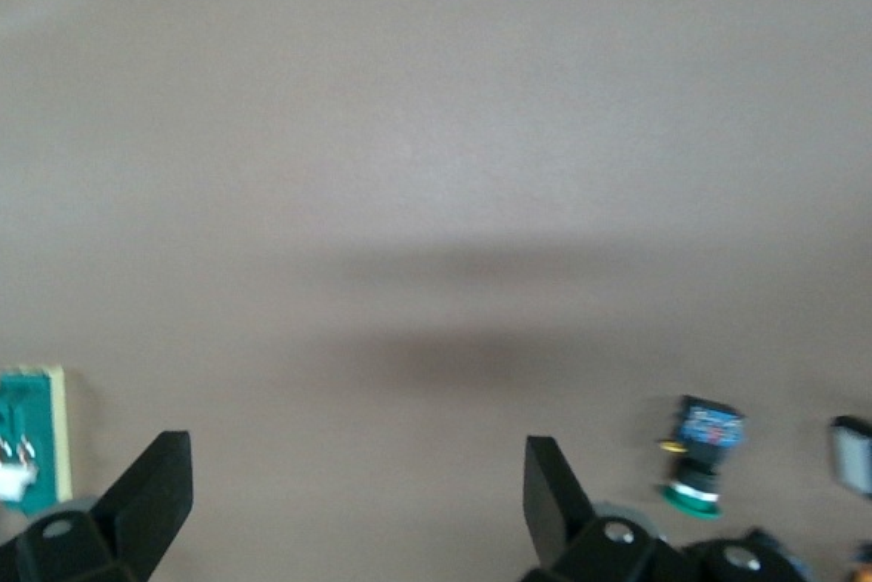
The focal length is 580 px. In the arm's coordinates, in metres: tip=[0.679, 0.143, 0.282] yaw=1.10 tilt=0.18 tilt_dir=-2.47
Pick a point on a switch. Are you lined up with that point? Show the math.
Switch: pixel (21, 436)
Where the gripper would land: (445, 301)
Gap right in the picture ≈ -0.343 m
Gap up in the picture ≈ -0.108 m
Picture right, in the arm's axes = (cos(yaw), sin(yaw)) = (cos(1.10), sin(1.10)) = (0.454, 0.891)
Picture up, in the arm's axes = (-sin(yaw), cos(yaw)) = (-0.891, 0.454)
Move = gap right · picture right + gap up · picture up = -0.343 · (0.454, 0.891) + (-0.108) · (-0.891, 0.454) = (-0.059, -0.355) m
New position = tip + move = (0.679, 0.143) + (-0.059, -0.355) = (0.620, -0.212) m
Distance to move = √((-0.059)² + (-0.355)²) = 0.360 m
Lined up (within 0.02 m)? 0.360 ≥ 0.02, so no
